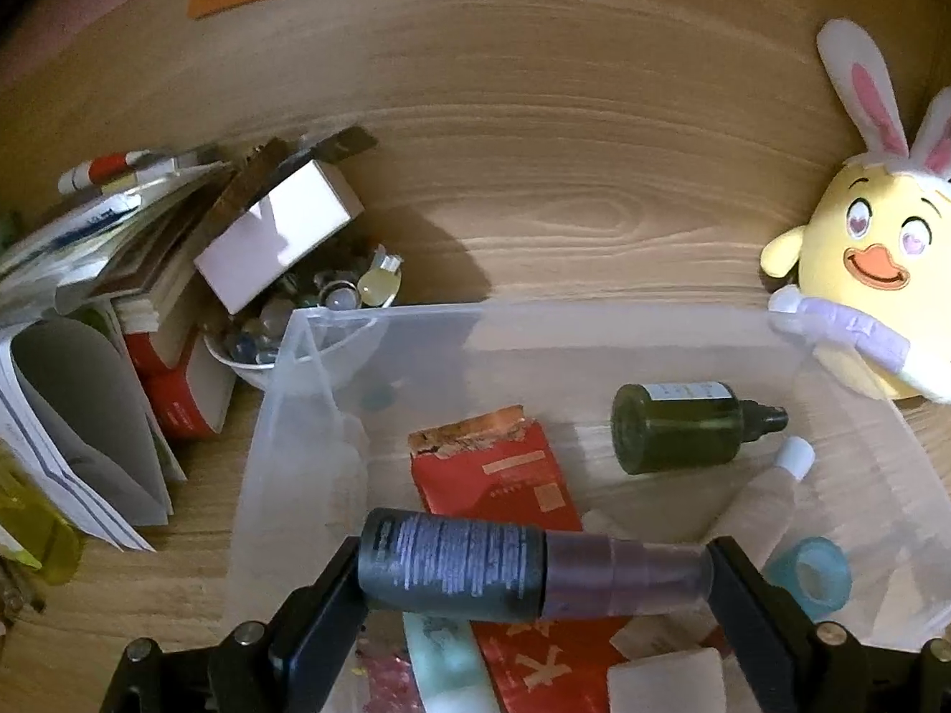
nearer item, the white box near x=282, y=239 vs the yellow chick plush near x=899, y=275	white box
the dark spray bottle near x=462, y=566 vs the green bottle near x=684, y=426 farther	green bottle
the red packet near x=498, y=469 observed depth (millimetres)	168
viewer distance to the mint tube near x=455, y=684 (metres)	0.126
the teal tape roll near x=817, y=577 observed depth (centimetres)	16.3
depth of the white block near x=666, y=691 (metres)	0.113
